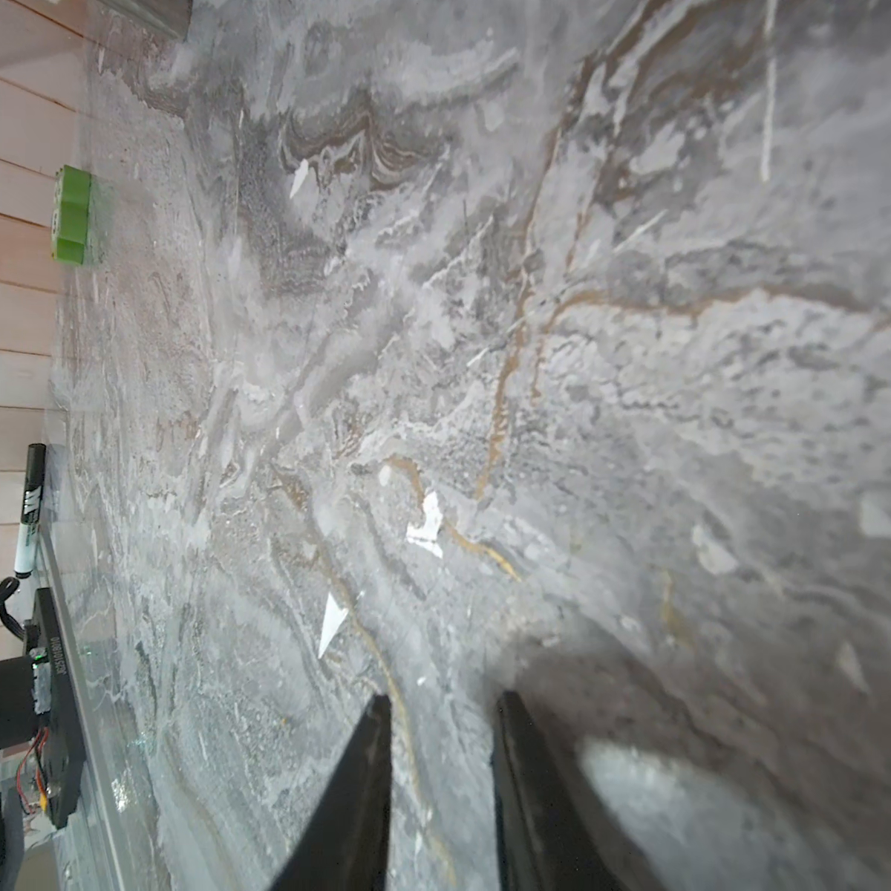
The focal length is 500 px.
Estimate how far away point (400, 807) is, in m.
0.12
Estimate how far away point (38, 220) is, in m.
0.55
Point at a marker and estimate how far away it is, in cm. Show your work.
Position in the image: (24, 561)
Edge pixels: (22, 577), (38, 443)
Size in pixels = sqrt((38 - 22)**2 + (577 - 443)**2) = 135 px
Real size ~ 14.5 cm
Distance = focal length * real size / size in pixels = 500 * 14.5 / 135 = 53.7 cm
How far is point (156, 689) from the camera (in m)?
0.25
